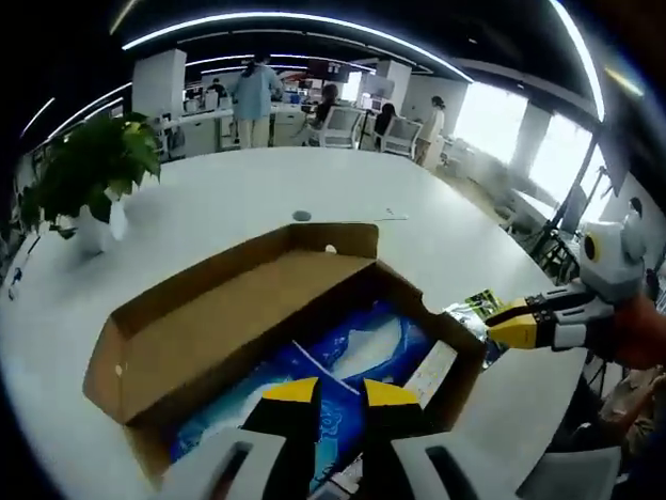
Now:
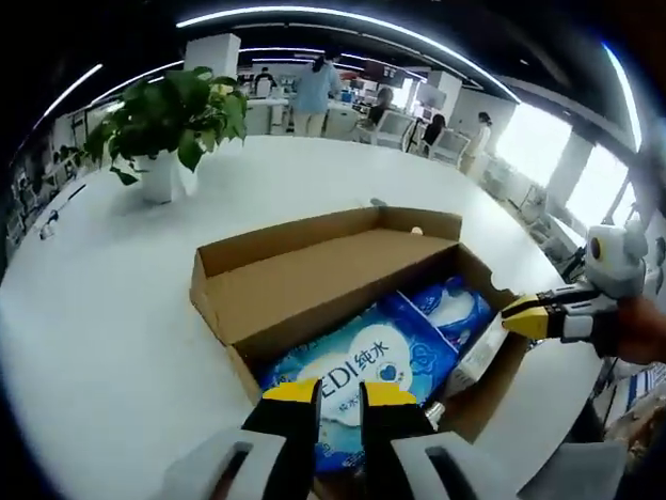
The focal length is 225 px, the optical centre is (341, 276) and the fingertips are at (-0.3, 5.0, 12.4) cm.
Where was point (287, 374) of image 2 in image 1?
[191, 438]
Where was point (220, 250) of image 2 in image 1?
[128, 312]
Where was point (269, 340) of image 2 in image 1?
[170, 405]
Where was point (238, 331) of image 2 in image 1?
[138, 403]
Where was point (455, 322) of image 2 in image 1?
[370, 368]
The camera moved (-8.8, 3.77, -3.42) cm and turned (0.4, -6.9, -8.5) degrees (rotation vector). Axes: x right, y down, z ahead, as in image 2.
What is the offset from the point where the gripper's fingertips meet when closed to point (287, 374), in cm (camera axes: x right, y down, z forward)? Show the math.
Same point in image 1: (191, 438)
Lens distortion: too large to triangulate
Depth by eye: about 17.3 cm
Right of the camera: about -4.5 cm
Down from the camera: about 8.3 cm
Offset = (right, down, depth) - fingertips = (-4.5, 8.3, 17.3) - (-0.3, 5.0, 12.4) = (-4.2, 3.3, 4.9) cm
Between the fingers? no
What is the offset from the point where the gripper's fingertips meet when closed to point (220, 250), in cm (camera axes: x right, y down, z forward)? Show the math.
Same point in image 1: (128, 312)
Lens distortion: too large to triangulate
Depth by eye: about 24.2 cm
Right of the camera: about -14.6 cm
Down from the camera: about -3.1 cm
Offset = (right, down, depth) - fingertips = (-14.6, -3.1, 24.2) - (-0.3, 5.0, 12.4) = (-14.3, -8.1, 11.8) cm
Between the fingers? no
